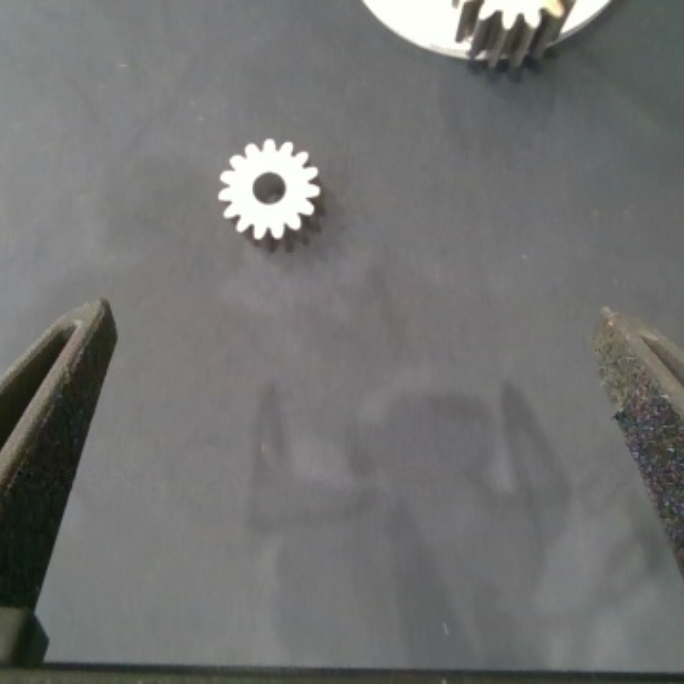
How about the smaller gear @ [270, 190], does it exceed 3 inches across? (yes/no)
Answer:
No
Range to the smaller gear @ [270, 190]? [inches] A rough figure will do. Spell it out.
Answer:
Eleven inches
